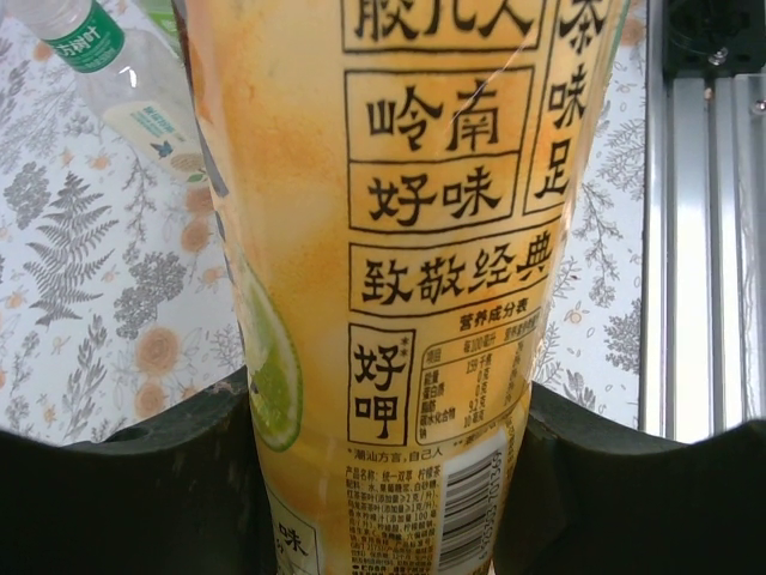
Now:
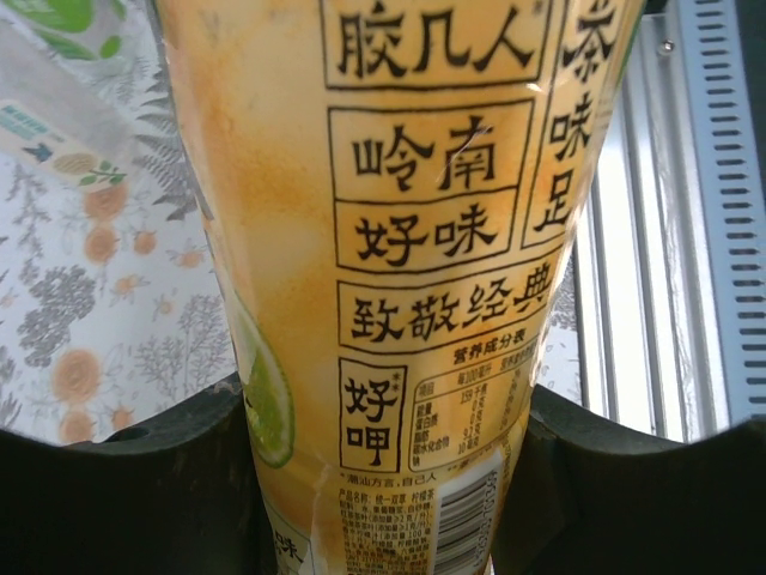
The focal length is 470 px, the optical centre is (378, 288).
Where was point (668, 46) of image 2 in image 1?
[762, 105]
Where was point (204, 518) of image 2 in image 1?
on the gripper
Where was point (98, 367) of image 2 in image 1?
[178, 346]
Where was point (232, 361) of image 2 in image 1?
hidden
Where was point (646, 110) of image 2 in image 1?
[734, 166]
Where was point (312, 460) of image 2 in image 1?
moved
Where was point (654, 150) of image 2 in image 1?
[738, 205]
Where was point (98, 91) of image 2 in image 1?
hidden
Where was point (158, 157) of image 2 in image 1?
hidden
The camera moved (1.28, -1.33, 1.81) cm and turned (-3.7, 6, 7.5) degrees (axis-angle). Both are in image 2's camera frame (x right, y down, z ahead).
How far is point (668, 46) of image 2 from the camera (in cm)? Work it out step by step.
Same point in image 1: (762, 105)
Lens distortion: small
With the camera's turn undone = (762, 105) rotated by (3.7, -6, -7.5) degrees = (669, 40)
Shift in y = 40 − 46 = -6 px, too small to triangulate
Estimated depth ≈ 35.6 cm
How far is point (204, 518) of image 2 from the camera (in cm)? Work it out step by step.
Same point in image 1: it moves with the camera, so can't triangulate
Estimated depth ≈ 7.5 cm
